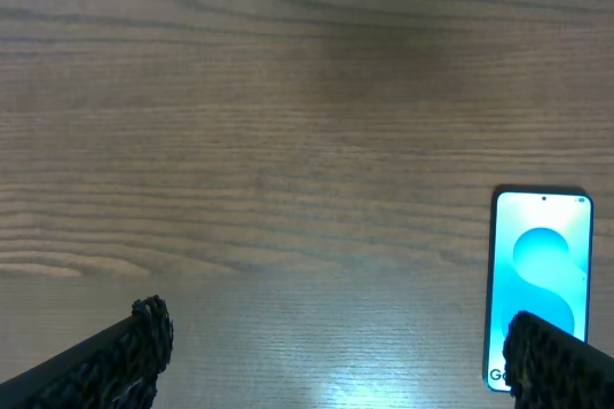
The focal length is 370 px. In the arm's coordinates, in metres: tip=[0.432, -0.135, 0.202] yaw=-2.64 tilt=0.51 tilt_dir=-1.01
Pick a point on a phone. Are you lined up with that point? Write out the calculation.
Phone: at (538, 273)
Where the gripper would land: (343, 258)
Error right in the image ~ 0.153 m
Error up in the image ~ -0.008 m
Image right, in the arm's axes = (cos(yaw), sin(yaw)) = (cos(-2.64), sin(-2.64)) = (-0.877, -0.481)
Image up, in the arm's axes = (-sin(yaw), cos(yaw)) = (0.481, -0.877)
Move = error right * image right + error up * image up = 0.153 * (-0.877, -0.481) + (-0.008) * (0.481, -0.877) = (-0.138, -0.067) m
New position = tip + move = (0.432, -0.135) + (-0.138, -0.067) = (0.294, -0.202) m
Length of the move = sqrt((-0.138)**2 + (-0.067)**2) = 0.153 m
Lined up (within 0.02 m)? 0.153 >= 0.02, so no
